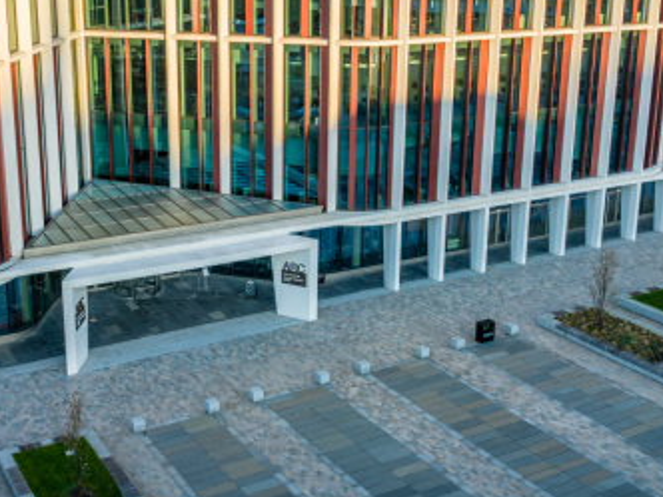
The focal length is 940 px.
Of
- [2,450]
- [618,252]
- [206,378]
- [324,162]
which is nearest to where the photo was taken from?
[2,450]

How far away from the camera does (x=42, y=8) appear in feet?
127

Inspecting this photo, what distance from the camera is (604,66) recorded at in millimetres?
50168

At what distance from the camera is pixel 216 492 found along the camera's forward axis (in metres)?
29.2

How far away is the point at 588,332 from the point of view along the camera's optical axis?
135ft

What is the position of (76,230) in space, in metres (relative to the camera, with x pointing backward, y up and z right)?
(-39.21, 0.76, -10.80)

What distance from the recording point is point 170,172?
149 ft

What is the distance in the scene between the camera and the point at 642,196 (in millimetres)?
59542

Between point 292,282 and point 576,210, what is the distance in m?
22.9

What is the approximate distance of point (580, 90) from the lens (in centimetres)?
4969

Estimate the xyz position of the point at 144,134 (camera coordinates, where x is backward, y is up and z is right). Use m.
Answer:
(-45.16, 5.55, -9.12)

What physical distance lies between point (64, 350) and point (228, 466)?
447 inches

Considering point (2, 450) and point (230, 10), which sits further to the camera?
point (230, 10)

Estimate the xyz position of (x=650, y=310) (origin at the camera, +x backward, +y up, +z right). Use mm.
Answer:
(-43765, -2755, 14310)

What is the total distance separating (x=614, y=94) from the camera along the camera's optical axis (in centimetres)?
5074

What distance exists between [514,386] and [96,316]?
60.2 feet

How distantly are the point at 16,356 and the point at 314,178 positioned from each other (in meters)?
15.7

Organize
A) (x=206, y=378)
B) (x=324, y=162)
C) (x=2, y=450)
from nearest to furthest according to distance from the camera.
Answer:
(x=2, y=450)
(x=206, y=378)
(x=324, y=162)

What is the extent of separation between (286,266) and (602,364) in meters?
13.6

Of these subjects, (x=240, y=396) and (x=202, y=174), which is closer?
(x=240, y=396)

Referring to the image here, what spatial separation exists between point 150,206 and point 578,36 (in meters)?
23.1

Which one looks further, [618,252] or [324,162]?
[618,252]

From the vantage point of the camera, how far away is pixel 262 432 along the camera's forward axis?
32845 mm
